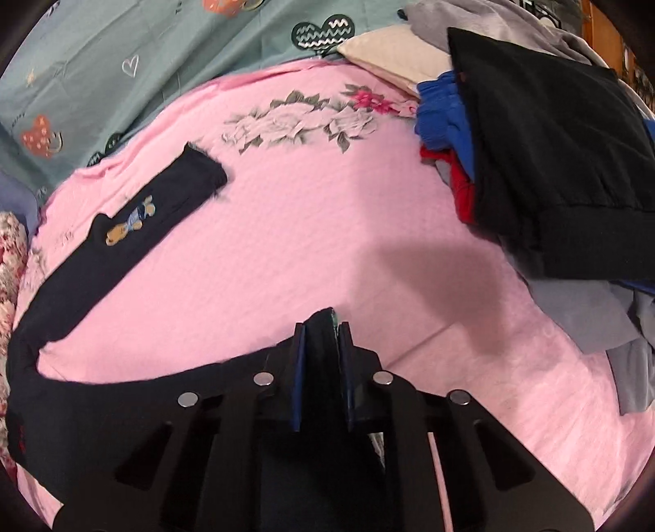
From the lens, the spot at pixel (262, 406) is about 0.068 metres away.
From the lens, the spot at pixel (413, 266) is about 0.162 metres away.
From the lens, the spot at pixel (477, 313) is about 0.133 metres away.
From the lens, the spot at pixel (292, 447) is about 0.105 metres away.
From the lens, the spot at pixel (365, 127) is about 0.270 metres away.
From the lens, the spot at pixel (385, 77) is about 0.331 metres away.
